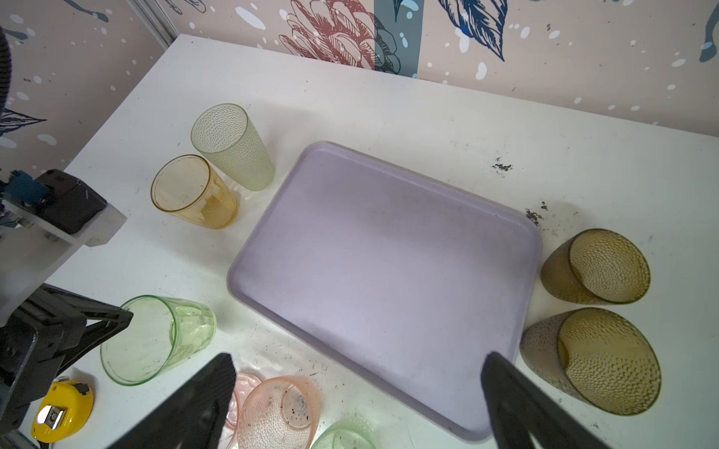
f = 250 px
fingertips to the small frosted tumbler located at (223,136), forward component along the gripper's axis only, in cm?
33.0 centimeters
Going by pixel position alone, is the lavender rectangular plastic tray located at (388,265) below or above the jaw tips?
above
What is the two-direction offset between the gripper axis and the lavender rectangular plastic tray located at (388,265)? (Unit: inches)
1.8 inches right, 5.0 inches down
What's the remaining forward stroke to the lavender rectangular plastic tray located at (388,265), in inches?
9.0 inches
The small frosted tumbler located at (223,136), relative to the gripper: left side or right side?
left
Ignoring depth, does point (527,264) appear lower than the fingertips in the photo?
no
